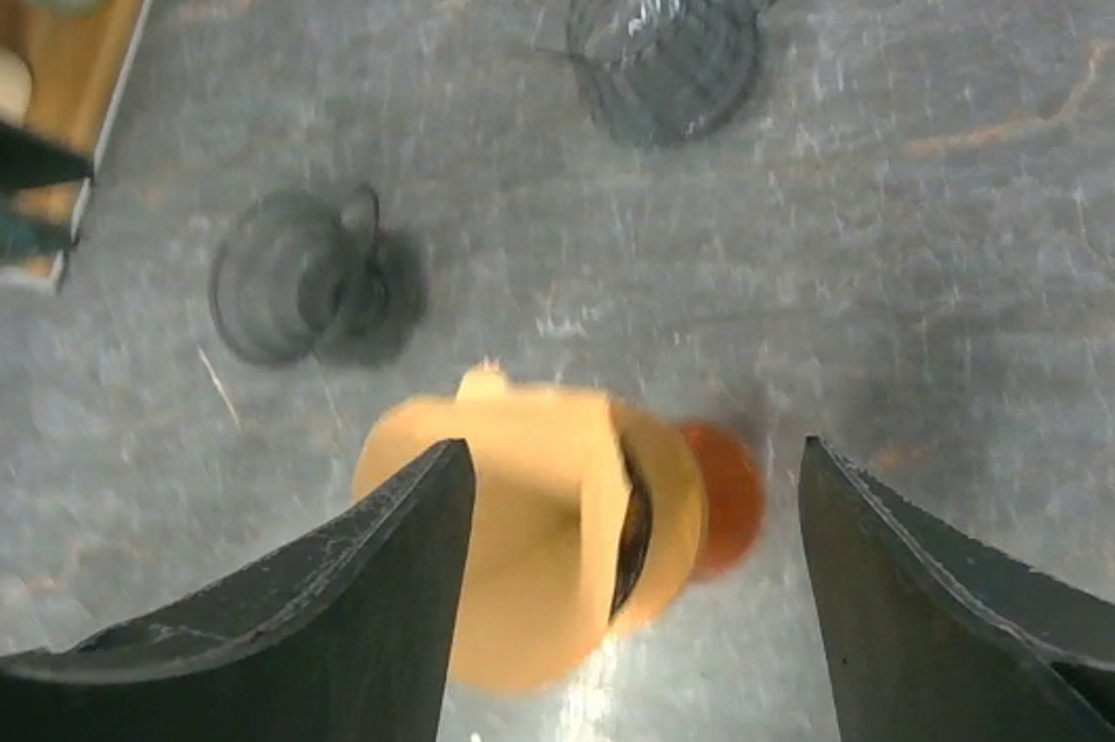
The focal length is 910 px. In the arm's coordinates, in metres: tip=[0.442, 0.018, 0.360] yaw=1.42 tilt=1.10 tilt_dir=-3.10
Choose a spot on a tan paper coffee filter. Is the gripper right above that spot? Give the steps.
Tan paper coffee filter: pixel (548, 432)
Spot straight below the gripper: (876, 497)
Gap right in the image ~ -0.087 m
Gap up in the image ~ 0.020 m
Image right, in the arm's axes = (cos(yaw), sin(yaw)) = (cos(1.42), sin(1.42)) = (0.150, 0.989)
Image up, in the arm's axes = (-sin(yaw), cos(yaw)) = (-0.989, 0.150)
Move = gap right * image right + gap up * image up = -0.087 * (0.150, 0.989) + 0.020 * (-0.989, 0.150) = (-0.033, -0.083) m
Target = tip + move = (0.442, 0.018) + (-0.033, -0.083) = (0.409, -0.065) m
Length of the move = sqrt((-0.033)**2 + (-0.083)**2) = 0.089 m
Lined up (within 0.02 m)? 0.089 >= 0.02, so no
